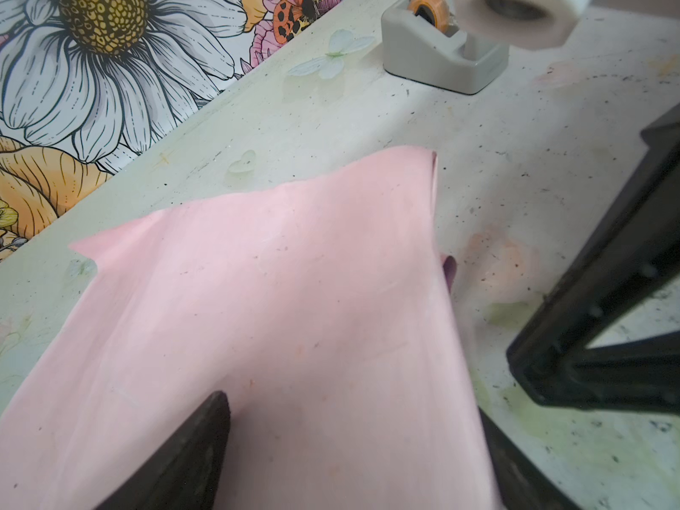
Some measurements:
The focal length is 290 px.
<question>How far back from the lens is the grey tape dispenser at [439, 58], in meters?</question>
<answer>Approximately 0.250 m</answer>
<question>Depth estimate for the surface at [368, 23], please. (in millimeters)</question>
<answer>Approximately 381 mm</answer>
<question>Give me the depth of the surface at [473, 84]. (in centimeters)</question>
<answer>Approximately 24.4 cm</answer>
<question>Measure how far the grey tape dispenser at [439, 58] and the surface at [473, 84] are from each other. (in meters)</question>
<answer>Approximately 0.038 m</answer>
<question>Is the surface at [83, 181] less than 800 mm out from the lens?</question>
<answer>Yep</answer>
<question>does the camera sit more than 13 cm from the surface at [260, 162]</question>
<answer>Yep</answer>
